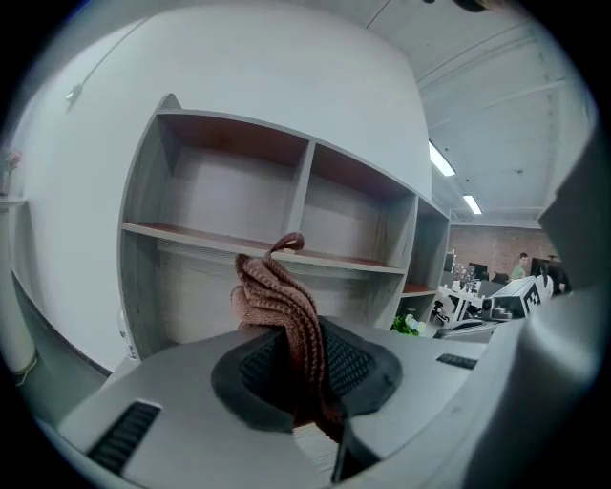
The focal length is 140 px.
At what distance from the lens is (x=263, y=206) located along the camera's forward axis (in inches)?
13.33

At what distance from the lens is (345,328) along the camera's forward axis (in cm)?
8.5

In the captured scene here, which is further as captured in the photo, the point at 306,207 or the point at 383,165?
the point at 383,165

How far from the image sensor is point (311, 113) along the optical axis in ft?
1.177

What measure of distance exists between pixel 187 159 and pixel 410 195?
1.942 feet

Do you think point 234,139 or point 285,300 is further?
point 234,139

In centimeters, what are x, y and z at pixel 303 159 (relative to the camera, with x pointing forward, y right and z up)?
(24.8, -0.5, 16.0)

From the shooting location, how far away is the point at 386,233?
417 millimetres

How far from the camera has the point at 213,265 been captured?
31.3 centimetres

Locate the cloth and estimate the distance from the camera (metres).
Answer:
(281, 309), 0.091 metres

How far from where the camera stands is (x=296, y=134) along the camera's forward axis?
21.7 centimetres

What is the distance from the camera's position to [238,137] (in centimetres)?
23.4

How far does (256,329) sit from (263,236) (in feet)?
0.909

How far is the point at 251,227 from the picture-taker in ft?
1.097

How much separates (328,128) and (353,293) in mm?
538

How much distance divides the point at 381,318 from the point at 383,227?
282 millimetres

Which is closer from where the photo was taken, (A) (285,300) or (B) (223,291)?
(A) (285,300)

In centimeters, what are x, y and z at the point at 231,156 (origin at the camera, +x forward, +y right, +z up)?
(30.0, -18.2, 21.7)
